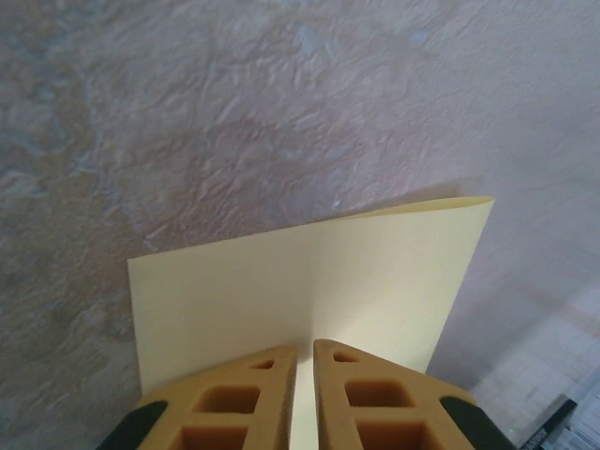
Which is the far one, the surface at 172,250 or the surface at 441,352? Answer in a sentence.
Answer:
The surface at 441,352 lies farther out.
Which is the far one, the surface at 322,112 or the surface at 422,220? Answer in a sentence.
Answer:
The surface at 422,220 lies farther out.
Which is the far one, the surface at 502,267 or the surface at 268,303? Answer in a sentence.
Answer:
The surface at 502,267 lies farther out.
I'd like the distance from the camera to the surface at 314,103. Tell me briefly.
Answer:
Estimated at 65 mm.
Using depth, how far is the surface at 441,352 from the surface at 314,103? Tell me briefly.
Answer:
125 mm
